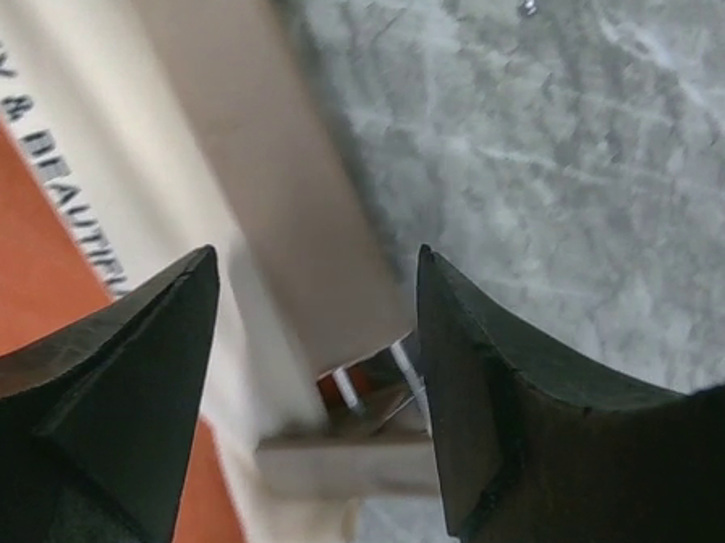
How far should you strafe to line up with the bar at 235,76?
left by 1.8 centimetres
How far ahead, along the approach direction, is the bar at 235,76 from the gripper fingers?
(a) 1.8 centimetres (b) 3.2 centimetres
(b) 3.2 centimetres
